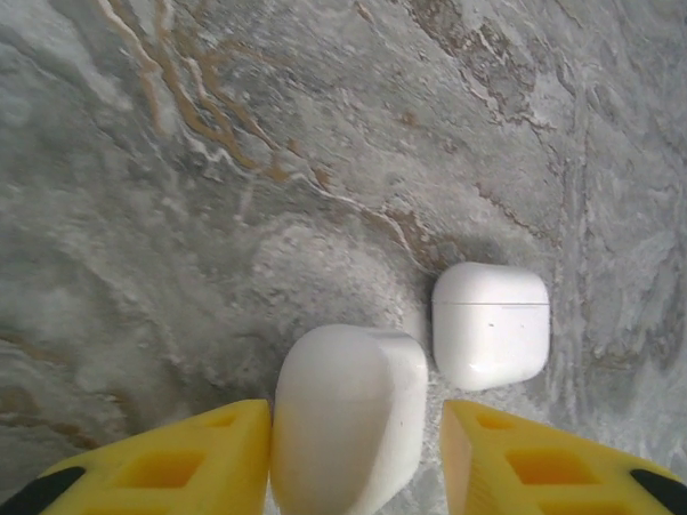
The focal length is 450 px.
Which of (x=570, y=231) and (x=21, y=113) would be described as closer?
(x=21, y=113)

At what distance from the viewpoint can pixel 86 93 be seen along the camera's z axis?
3.74 inches

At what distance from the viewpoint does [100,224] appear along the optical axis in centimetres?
9.5

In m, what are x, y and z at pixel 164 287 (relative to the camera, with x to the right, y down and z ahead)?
(-0.041, 0.007, 0.102)

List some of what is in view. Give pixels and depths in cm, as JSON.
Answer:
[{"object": "white charging case", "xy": [349, 420], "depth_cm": 9.4}]

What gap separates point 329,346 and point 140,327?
0.136 ft

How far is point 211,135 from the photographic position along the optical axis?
0.370 ft

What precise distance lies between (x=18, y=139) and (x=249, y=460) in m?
0.075

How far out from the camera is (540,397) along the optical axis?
0.677 feet

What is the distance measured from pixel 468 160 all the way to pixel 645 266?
0.219 metres

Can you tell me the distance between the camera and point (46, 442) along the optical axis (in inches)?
3.37

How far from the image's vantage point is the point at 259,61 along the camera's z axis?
12.3 centimetres

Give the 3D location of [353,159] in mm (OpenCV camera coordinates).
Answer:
(3, -31, 143)

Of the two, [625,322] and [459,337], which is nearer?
[459,337]

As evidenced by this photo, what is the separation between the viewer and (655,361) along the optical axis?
0.316 m

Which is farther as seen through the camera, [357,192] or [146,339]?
[357,192]

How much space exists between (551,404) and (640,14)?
346 mm

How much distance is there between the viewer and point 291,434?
0.308 feet
